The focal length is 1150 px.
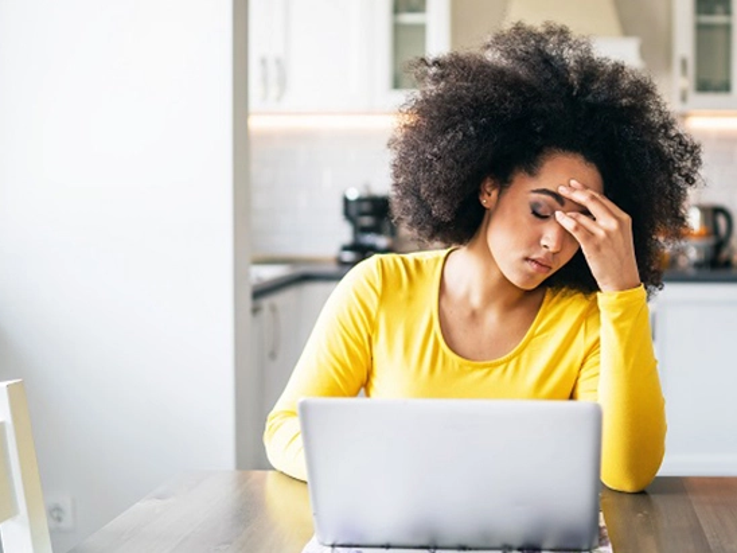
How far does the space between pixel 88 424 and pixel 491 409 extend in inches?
71.0

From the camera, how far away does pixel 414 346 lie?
179 centimetres

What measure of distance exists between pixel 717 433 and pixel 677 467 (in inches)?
7.5

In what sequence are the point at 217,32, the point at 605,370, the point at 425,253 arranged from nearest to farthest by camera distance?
the point at 605,370
the point at 425,253
the point at 217,32

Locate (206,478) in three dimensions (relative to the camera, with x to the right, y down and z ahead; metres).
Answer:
(-0.23, 0.28, 1.62)

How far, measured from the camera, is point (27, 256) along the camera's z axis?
272cm

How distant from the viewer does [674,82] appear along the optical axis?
14.5 ft

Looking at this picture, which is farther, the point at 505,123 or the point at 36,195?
the point at 36,195

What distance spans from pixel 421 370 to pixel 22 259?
131 cm

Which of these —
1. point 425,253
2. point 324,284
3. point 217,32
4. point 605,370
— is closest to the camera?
point 605,370

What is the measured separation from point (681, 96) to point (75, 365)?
8.83 feet

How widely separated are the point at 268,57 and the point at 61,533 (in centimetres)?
226

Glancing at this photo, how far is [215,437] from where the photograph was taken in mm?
2725

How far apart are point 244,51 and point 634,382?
1.51 metres

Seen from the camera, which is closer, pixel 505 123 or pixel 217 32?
pixel 505 123

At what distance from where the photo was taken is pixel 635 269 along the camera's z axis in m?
1.58

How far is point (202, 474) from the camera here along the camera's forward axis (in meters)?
1.65

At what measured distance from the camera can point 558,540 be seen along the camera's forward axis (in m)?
1.22

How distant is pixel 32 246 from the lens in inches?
107

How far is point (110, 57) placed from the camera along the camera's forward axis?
2652 mm

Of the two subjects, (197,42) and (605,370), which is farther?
(197,42)

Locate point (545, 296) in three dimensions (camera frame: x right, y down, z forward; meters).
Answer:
(0.29, 0.03, 1.86)

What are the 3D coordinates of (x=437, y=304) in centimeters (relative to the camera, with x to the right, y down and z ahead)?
(11, 4, 183)
